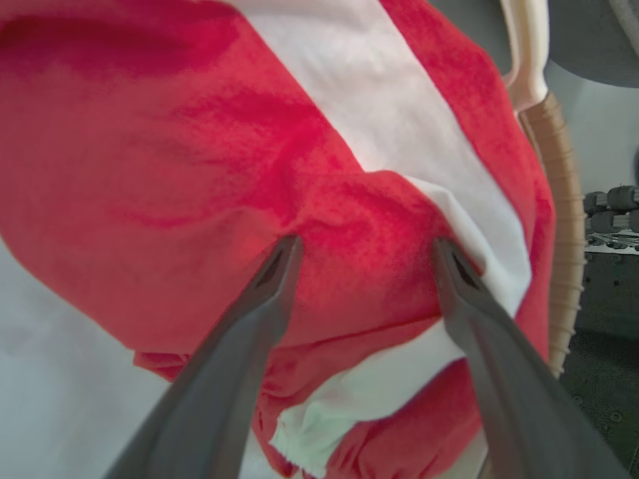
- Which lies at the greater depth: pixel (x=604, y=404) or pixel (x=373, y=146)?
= pixel (x=604, y=404)
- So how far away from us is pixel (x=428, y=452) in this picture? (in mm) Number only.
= 95
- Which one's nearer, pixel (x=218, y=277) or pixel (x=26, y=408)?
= pixel (x=218, y=277)
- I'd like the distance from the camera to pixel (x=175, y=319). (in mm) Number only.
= 113
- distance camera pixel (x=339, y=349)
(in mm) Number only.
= 106
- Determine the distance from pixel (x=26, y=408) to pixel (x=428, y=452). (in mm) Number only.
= 153
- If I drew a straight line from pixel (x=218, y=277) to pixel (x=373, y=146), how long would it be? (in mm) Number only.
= 65
